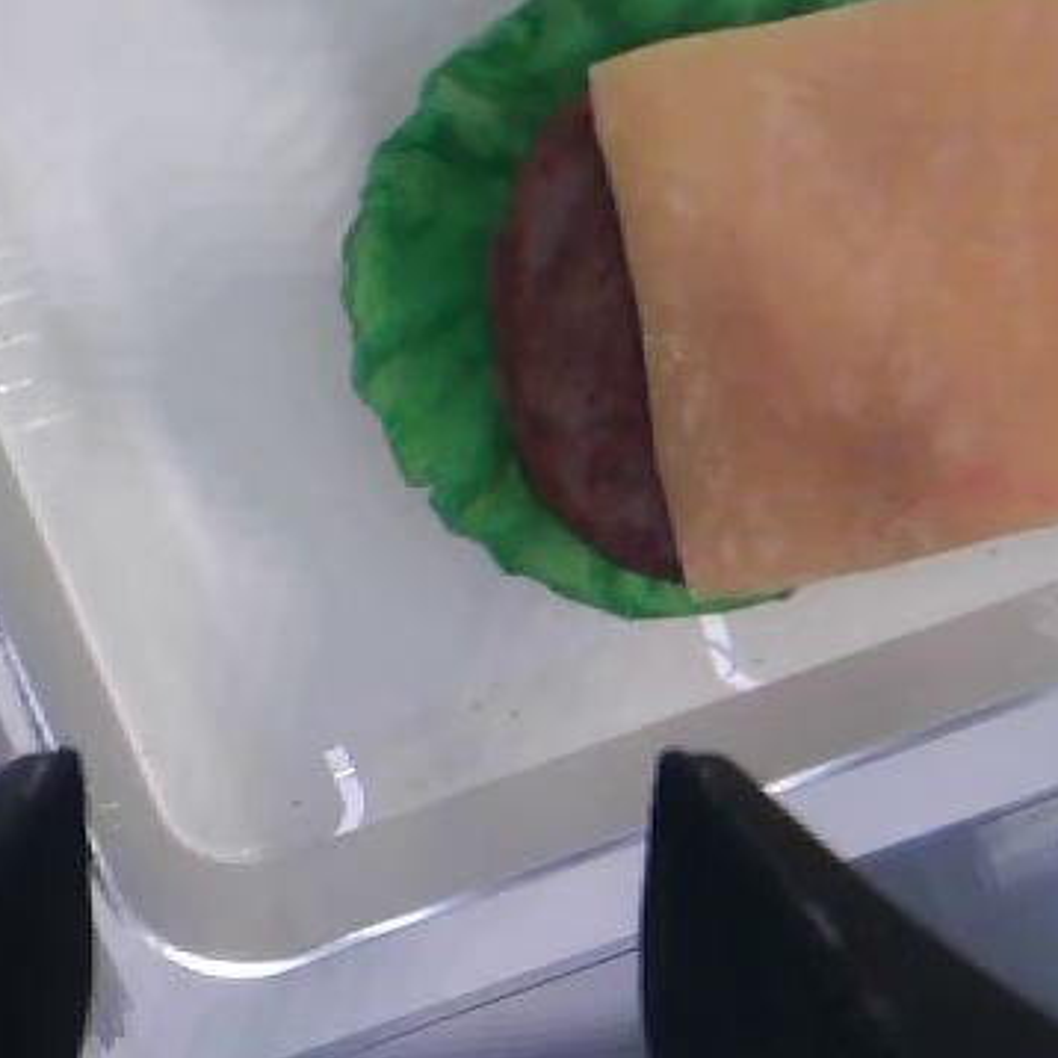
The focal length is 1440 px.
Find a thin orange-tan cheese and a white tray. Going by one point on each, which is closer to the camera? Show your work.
Thin orange-tan cheese: pixel (899, 202), depth ≈ 21.7 cm
White tray: pixel (93, 75), depth ≈ 25.3 cm
Comparison: 21.7 < 25.3
Closer to the camera: thin orange-tan cheese
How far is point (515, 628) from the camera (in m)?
0.286
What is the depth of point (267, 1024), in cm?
29.9
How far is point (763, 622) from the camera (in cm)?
29.0
